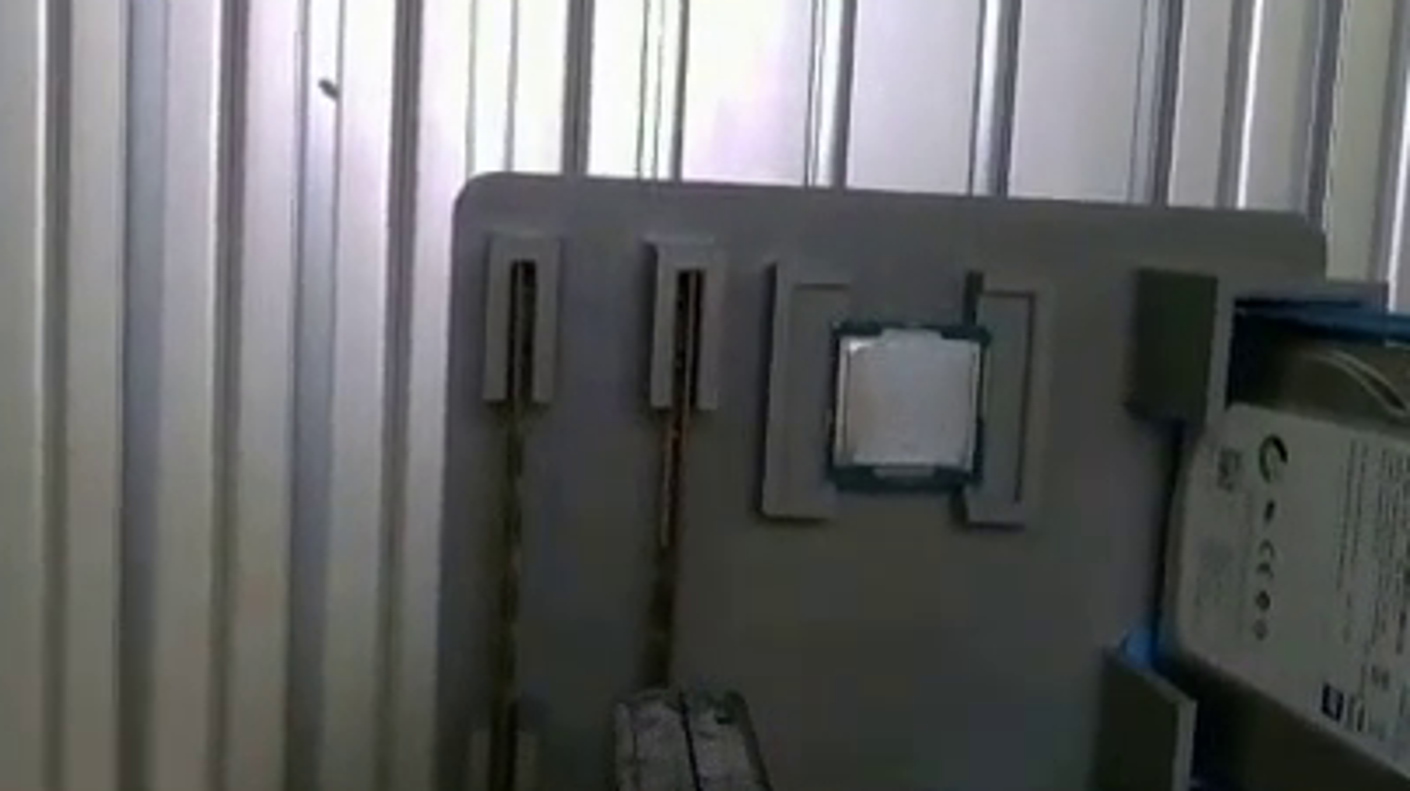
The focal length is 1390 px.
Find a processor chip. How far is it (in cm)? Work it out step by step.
Pixel: (900, 400)
Edge pixels: (904, 479), (911, 328)
Apparent span = sqrt((911 - 904)**2 + (479 - 328)**2) = 151 px
True span ~ 3.4 cm
Distance = focal length * true span / apparent span = 1390 * 3.4 / 151 = 31.3 cm
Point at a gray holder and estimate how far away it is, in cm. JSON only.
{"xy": [928, 656], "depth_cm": 32.9}
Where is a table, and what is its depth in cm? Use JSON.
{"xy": [89, 376], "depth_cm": 32.4}
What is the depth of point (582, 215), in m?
0.32
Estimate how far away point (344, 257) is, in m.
0.32
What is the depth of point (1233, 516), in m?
0.30
